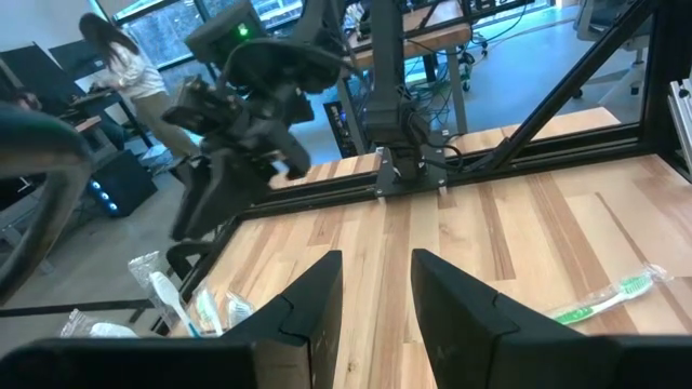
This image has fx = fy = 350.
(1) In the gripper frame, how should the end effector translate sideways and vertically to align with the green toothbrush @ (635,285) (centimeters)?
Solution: 28 to the right; 15 down
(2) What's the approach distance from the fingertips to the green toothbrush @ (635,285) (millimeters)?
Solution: 208
